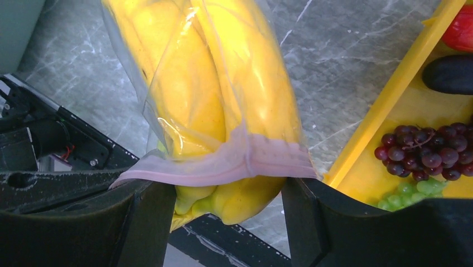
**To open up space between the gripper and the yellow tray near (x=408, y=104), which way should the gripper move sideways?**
left

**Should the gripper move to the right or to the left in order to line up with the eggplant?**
right

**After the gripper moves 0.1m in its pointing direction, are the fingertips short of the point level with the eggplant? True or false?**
true

